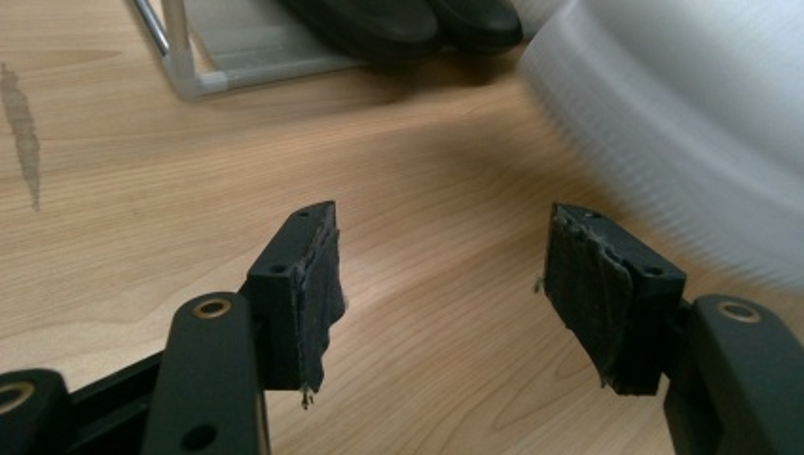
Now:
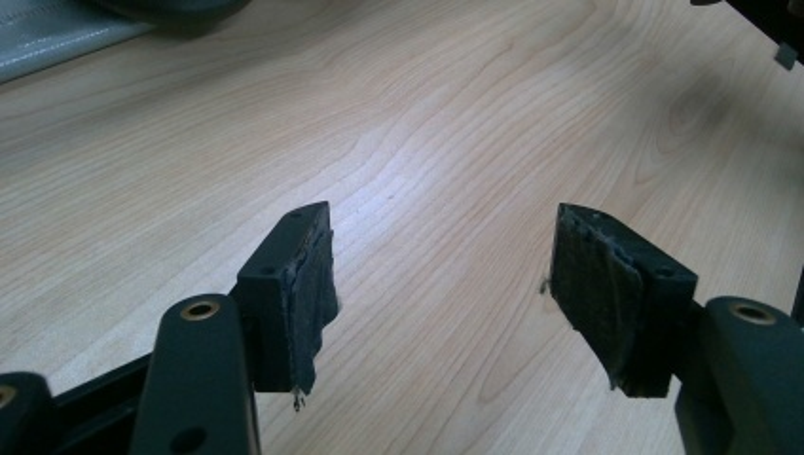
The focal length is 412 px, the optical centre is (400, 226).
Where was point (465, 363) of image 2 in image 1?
[548, 344]
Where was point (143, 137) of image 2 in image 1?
[345, 133]
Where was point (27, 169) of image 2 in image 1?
[278, 136]
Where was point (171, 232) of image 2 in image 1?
[357, 197]
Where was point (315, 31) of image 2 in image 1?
[462, 89]
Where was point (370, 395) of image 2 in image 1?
[477, 343]
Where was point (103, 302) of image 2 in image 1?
hidden
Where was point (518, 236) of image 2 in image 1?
hidden
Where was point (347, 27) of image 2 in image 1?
[485, 91]
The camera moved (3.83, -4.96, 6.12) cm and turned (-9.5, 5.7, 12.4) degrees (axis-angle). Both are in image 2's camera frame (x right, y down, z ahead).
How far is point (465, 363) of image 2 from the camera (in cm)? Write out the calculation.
In image 1: (548, 344)
Lens distortion: small
Corrected for the turn = (548, 344) rotated by (9.5, -5.7, -12.4) degrees = (513, 243)
Shift in y = 243 - 363 = -120 px
Pixels from centre = 243 - 226 = 17 px
Depth = (focal length * move down - pixels from centre * move ahead) / shift = (412 * (-4.96) - 17 * 6.12) / (-120) = (-2043.52 - 104.04) / (-120) = -2147.56 / (-120) = 17.9 cm
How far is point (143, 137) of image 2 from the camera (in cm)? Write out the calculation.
In image 1: (345, 133)
Lens distortion: small
Corrected for the turn = (345, 133) rotated by (9.5, -5.7, -12.4) degrees = (271, 75)
Shift in x = 271 - 143 = 128 px
Pixels from centre = 271 - 400 = -129 px
Depth = (focal length * move right - pixels from centre * move ahead) / shift = (412 * 3.83 - (-129) * 6.12) / 128 = (1577.96 - (-789.48)) / 128 = 2367.44 / 128 = 18.5 cm
